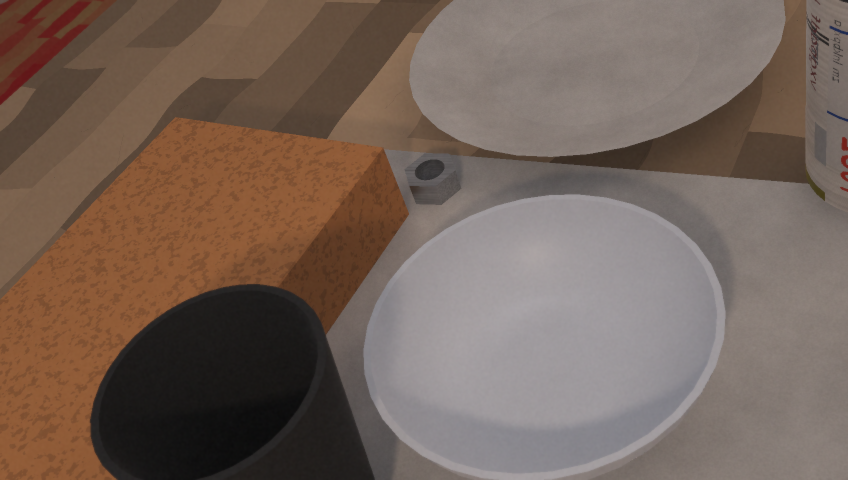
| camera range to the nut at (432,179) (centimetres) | 49.4 |
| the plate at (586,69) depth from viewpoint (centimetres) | 54.2 |
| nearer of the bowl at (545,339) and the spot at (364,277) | bowl at (545,339) |
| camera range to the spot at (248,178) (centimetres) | 47.9 |
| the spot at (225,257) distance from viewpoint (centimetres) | 44.0 |
